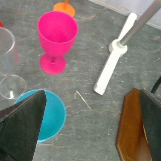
**Question:** Can you tell how far the smooth teal plastic goblet @ (54, 115) is from the camera? In mm, please.
**Answer:** 291 mm

**Question:** Tell me whether the smooth teal plastic goblet @ (54, 115) is left or right of the end effector.
**Answer:** left

